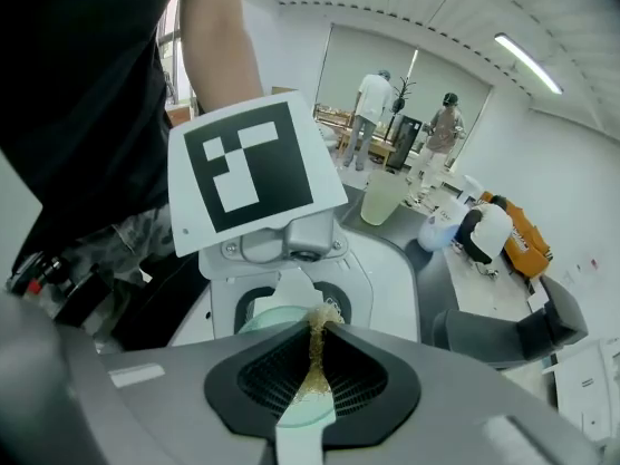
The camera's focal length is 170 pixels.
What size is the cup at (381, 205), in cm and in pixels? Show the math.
True size ≈ 10.7 cm
Endpoints: (376, 224), (391, 174)
Size in pixels = √((391 - 376)² + (224 - 174)²) = 52 px
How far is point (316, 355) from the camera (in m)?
0.074
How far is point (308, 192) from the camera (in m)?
0.098
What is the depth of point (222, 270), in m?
0.117
